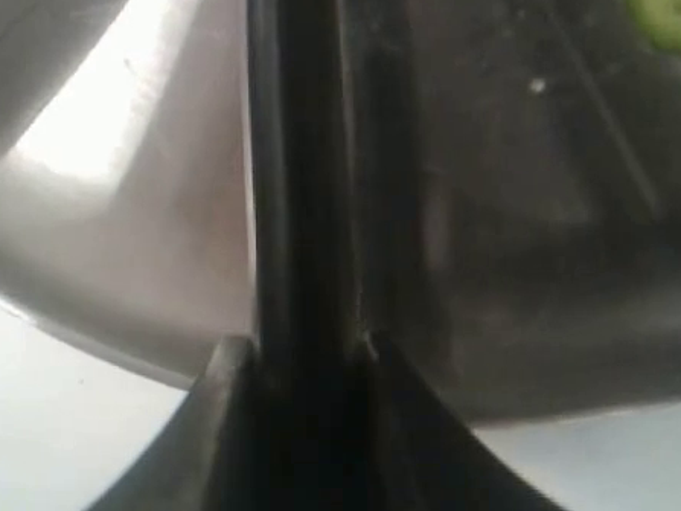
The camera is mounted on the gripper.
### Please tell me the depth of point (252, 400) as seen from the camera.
Roughly 10.3 centimeters from the viewpoint.

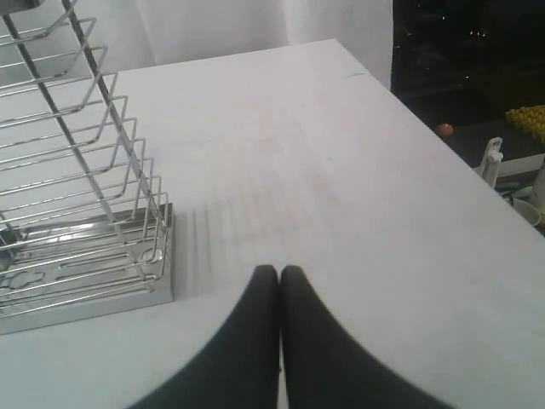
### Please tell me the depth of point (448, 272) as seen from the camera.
Roughly 30.2 centimeters from the viewpoint.

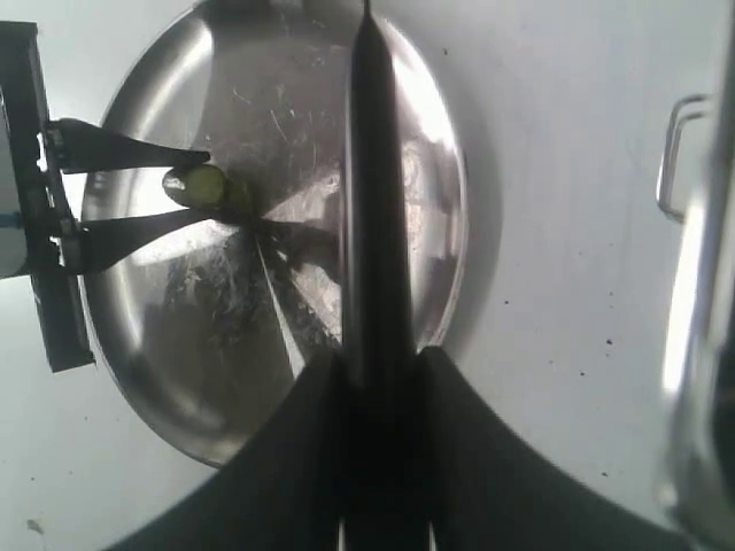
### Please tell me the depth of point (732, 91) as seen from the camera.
Roughly 21.0 centimeters from the viewpoint.

